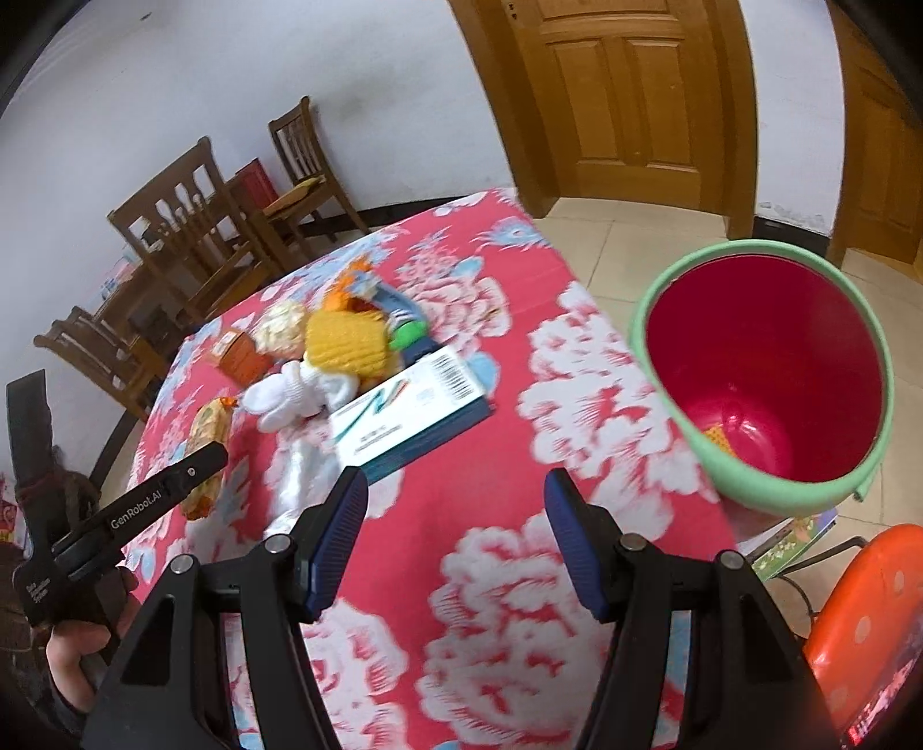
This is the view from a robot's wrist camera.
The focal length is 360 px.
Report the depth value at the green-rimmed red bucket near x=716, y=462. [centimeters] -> About 15.4 centimeters from the camera.
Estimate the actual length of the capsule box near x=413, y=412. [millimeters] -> Roughly 92 millimeters at its longest.
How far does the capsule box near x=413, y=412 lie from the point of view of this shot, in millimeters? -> The capsule box near x=413, y=412 sits about 195 millimeters away.
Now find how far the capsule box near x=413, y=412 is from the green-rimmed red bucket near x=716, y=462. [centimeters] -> 17.4 centimeters
